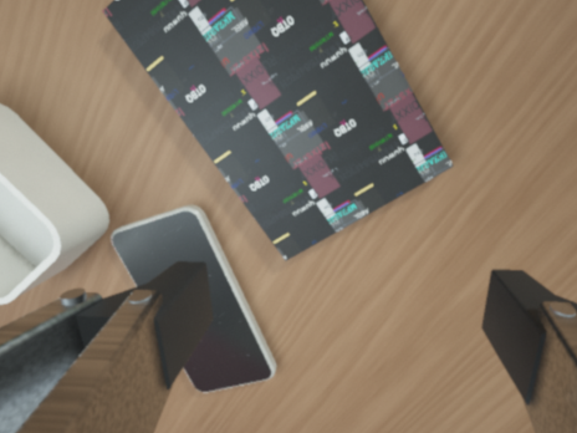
<question>Looking at this photo, what's the depth of the book at (x=279, y=74), in millimetres?</question>
<answer>187 mm.</answer>
<question>Looking at this photo, what's the depth of pixel (x=471, y=332), in millimetres?</question>
<answer>226 mm.</answer>
<question>Looking at this photo, what's the depth of the phone at (x=234, y=321), in millimetres?</question>
<answer>252 mm.</answer>
<question>Looking at this photo, what's the depth of pixel (x=39, y=36), in millimetres?</question>
<answer>220 mm.</answer>
